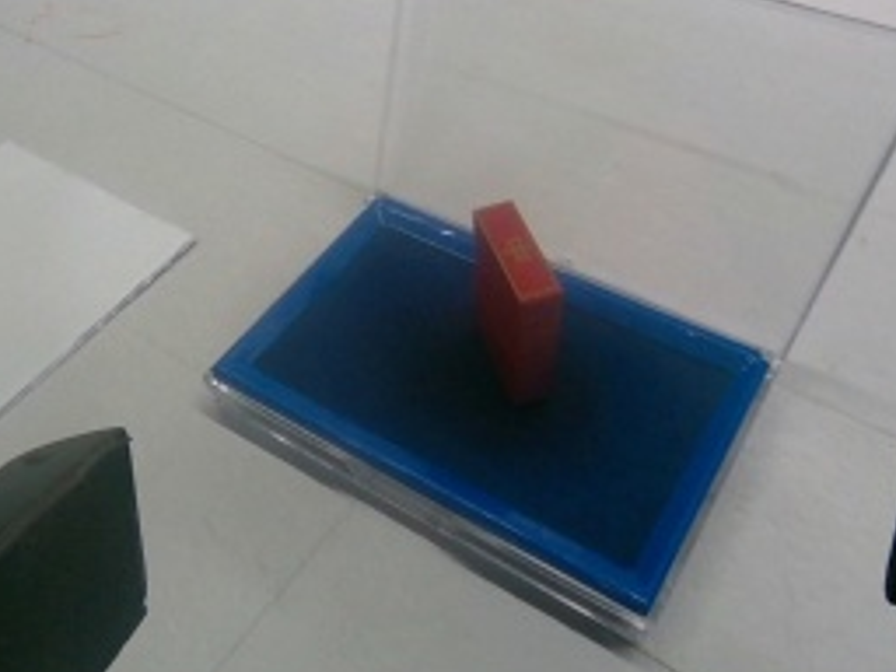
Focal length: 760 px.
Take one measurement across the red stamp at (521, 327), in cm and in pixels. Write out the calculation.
True span: about 5.0 cm
Opposite edges: (510, 200), (528, 399)
Span in pixels = sqrt((528 - 510)^2 + (399 - 200)^2) = 200 px
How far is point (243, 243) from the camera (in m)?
0.27
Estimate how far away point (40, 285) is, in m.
0.26
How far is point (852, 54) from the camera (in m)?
0.17
